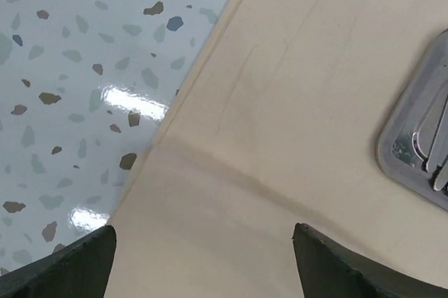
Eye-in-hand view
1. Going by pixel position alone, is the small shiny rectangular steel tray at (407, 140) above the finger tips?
Yes.
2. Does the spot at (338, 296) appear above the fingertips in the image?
No.
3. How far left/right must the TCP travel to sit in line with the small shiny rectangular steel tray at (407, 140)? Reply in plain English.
In the left-right direction, the small shiny rectangular steel tray is displaced from the claw by 19.5 centimetres right.
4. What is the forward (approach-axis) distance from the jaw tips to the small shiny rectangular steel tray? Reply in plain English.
The approach depth from the fingertips to the small shiny rectangular steel tray is about 15.8 centimetres.
